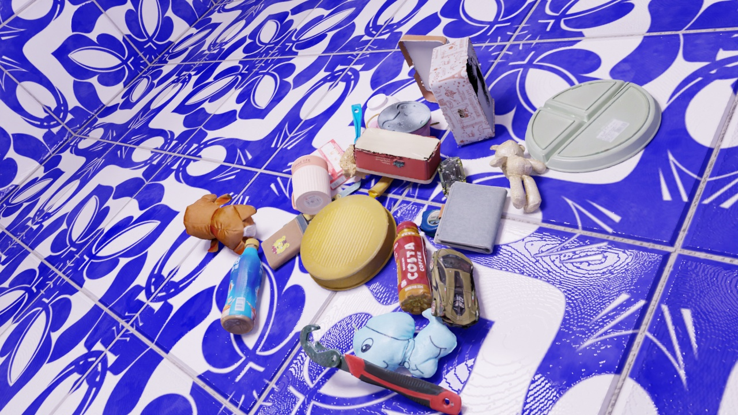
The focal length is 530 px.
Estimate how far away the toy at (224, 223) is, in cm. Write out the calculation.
Endpoints: (183, 223), (255, 224)
Real span ≈ 16.5 cm
Span in pixels = √((255 − 183)² + (224 − 223)²) = 72 px
Depth = focal length × real span ÷ span in pixels = 530 × 16.5 ÷ 72 = 121.5 cm
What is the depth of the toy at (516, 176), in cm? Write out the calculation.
Endpoints: (495, 144), (534, 211)
Real span ≈ 13.6 cm
Span in pixels = √((534 − 495)² + (211 − 144)²) = 78 px
Depth = focal length × real span ÷ span in pixels = 530 × 13.6 ÷ 78 = 92.4 cm
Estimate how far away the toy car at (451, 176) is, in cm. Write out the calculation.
Endpoints: (439, 164), (448, 194)
Real span ≈ 6.0 cm
Span in pixels = √((448 − 439)² + (194 − 164)²) = 31 px
Depth = focal length × real span ÷ span in pixels = 530 × 6.0 ÷ 31 = 102.6 cm
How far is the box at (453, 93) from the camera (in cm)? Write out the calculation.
Endpoints: (430, 35), (480, 141)
Real span ≈ 24.3 cm
Span in pixels = √((480 − 430)² + (141 − 35)²) = 117 px
Depth = focal length × real span ÷ span in pixels = 530 × 24.3 ÷ 117 = 110.1 cm
